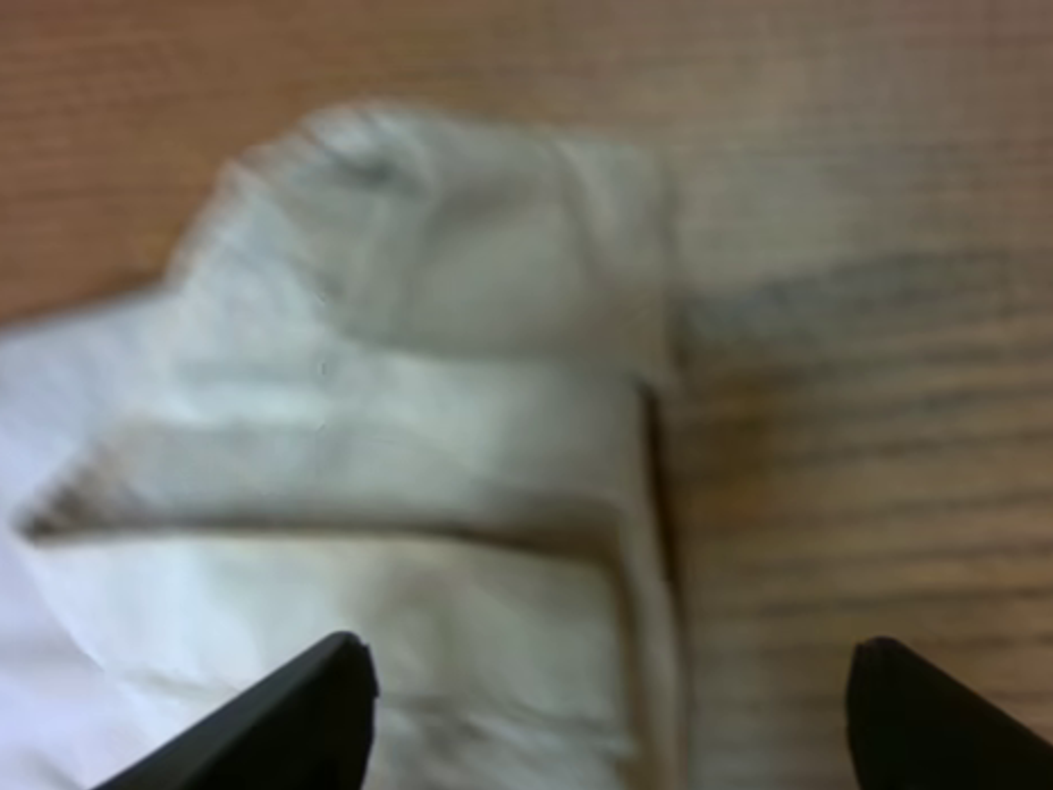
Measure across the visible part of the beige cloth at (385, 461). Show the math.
Actual size ≈ 11.7 cm
Endpoints: (82, 461), (645, 461)
Size in pixels = 645 - 82 = 563 px
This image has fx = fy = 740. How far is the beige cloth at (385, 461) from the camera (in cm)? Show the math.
Distance from the camera = focal length * actual size / size in pixels = 740 * 11.7 / 563 = 15.4 cm
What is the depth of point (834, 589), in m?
0.146
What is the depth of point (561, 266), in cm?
14.6
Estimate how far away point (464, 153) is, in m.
0.147
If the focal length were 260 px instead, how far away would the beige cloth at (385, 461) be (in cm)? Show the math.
Distance from the camera = focal length * actual size / size in pixels = 260 * 11.7 / 563 = 5.4 cm
